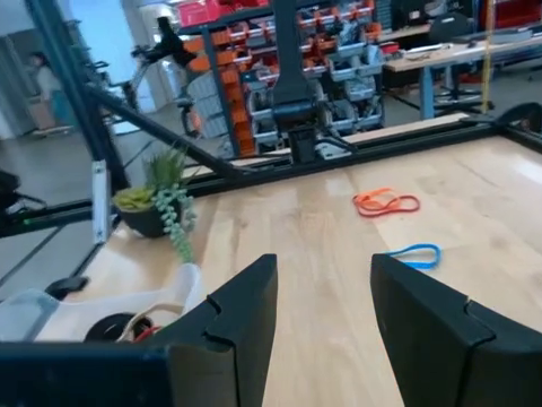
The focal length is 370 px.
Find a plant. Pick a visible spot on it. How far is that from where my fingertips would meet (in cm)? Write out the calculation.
Where the fingertips would meet: pixel (323, 267), depth ≈ 10.9 cm
Plant: pixel (133, 198), depth ≈ 54.0 cm
Ahead = object depth - fingertip depth = 54.0 - 10.9 = 43.1 cm
Right of the fingertips ≈ -23.8 cm
Down from the fingertips ≈ -2.9 cm
Straight-line distance = √(ahead² + right² + down²) = √(43.1² + (-23.8)² + (-2.9)²) = 49.3 cm
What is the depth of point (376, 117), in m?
2.194
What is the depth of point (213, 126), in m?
2.616
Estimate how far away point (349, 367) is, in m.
0.294
